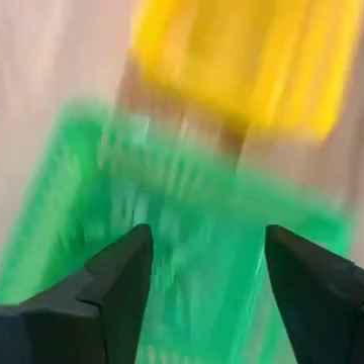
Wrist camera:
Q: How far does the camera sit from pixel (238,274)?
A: About 21.2 cm from the camera.
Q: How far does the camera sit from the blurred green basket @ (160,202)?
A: About 20.3 cm from the camera.
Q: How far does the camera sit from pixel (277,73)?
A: About 23.1 cm from the camera.
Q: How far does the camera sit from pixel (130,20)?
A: About 21.3 cm from the camera.
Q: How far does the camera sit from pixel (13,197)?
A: About 18.1 cm from the camera.
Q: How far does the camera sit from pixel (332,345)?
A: About 6.8 cm from the camera.
